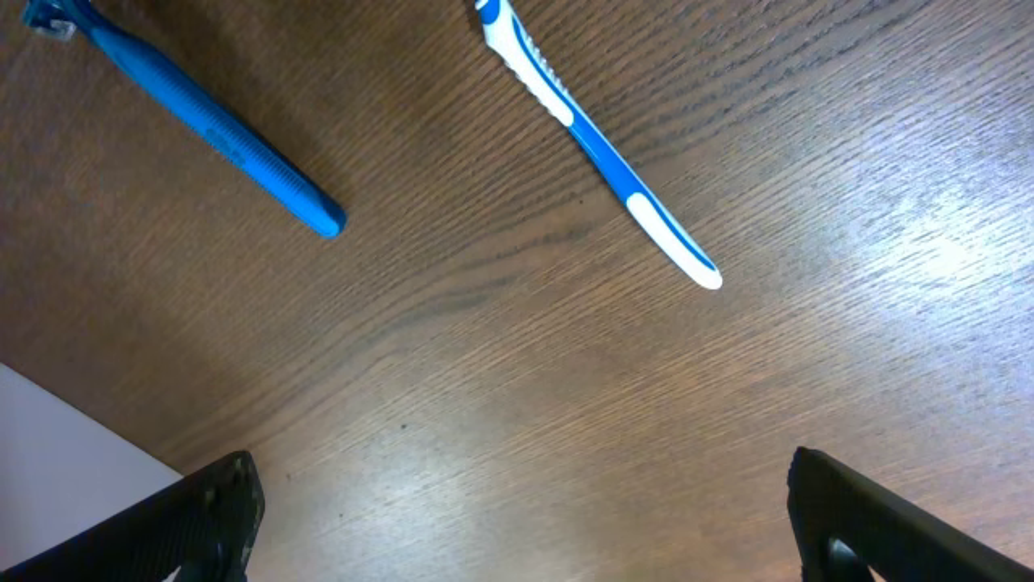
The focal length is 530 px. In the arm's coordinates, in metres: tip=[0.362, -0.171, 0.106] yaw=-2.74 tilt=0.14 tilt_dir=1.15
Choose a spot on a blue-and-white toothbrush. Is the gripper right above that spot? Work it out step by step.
Blue-and-white toothbrush: pixel (508, 37)
Going straight down, the gripper lands at: (545, 229)
Error right in the picture ≈ -0.013 m
Error up in the picture ≈ 0.065 m
Picture right, in the arm's axes = (cos(yaw), sin(yaw)) = (cos(-2.74), sin(-2.74)) = (-0.920, -0.391)
Picture up, in the arm's axes = (-sin(yaw), cos(yaw)) = (0.391, -0.920)
Move = error right · picture right + error up · picture up = -0.013 · (-0.920, -0.391) + 0.065 · (0.391, -0.920) = (0.037, -0.055) m
New position = tip + move = (0.362, -0.171) + (0.037, -0.055) = (0.399, -0.226) m
Length of the move = √(0.037² + (-0.055)²) = 0.066 m
Lined up (within 0.02 m)? 0.066 ≥ 0.02, so no
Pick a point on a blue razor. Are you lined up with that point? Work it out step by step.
Blue razor: pixel (120, 46)
Going straight down, the gripper lands at: (545, 229)
Error right in the picture ≈ -0.132 m
Error up in the picture ≈ 0.064 m
Picture right, in the arm's axes = (cos(yaw), sin(yaw)) = (cos(-2.74), sin(-2.74)) = (-0.920, -0.391)
Picture up, in the arm's axes = (-sin(yaw), cos(yaw)) = (0.391, -0.920)
Move = error right · picture right + error up · picture up = -0.132 · (-0.920, -0.391) + 0.064 · (0.391, -0.920) = (0.146, -0.007) m
New position = tip + move = (0.362, -0.171) + (0.146, -0.007) = (0.508, -0.178) m
Length of the move = √(0.146² + (-0.007)²) = 0.146 m
Lined up (within 0.02 m)? 0.146 ≥ 0.02, so no
